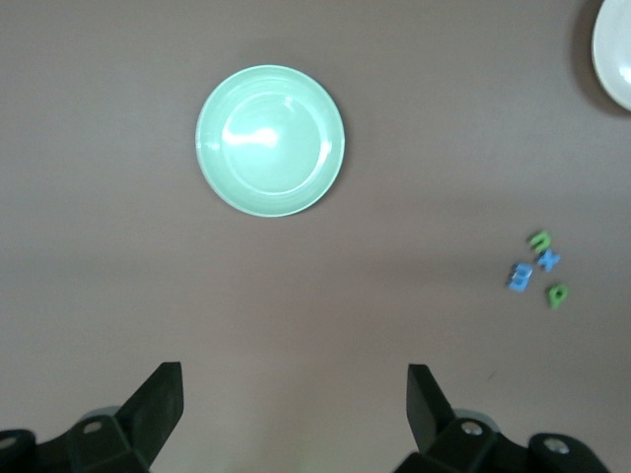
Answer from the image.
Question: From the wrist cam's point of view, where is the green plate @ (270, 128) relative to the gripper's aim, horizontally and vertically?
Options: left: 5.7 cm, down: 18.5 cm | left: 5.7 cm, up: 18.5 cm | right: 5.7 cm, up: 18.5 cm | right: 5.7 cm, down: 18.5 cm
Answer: left: 5.7 cm, up: 18.5 cm

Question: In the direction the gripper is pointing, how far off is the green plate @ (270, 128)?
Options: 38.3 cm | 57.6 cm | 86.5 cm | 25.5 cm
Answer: 38.3 cm

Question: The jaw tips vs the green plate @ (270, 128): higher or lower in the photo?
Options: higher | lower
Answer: lower

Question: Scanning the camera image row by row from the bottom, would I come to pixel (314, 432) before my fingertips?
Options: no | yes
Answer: yes

